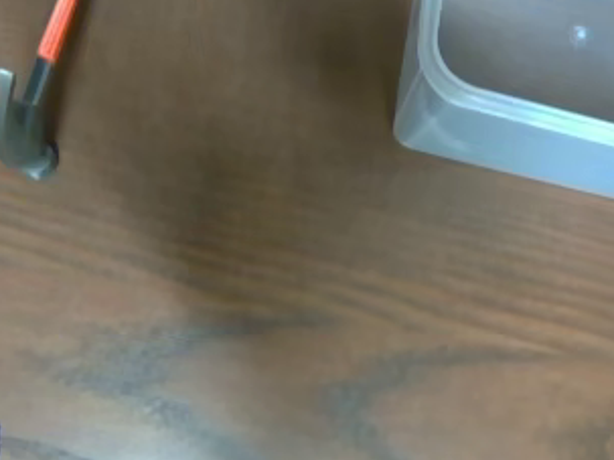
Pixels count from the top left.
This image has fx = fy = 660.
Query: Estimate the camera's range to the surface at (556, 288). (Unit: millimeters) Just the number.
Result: 304
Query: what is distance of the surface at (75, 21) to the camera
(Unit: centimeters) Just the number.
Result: 30
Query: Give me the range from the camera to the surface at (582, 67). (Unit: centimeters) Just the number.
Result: 32
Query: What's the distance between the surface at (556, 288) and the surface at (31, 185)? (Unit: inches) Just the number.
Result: 9
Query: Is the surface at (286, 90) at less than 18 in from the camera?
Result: Yep
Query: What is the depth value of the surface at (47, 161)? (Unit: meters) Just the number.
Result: 0.29
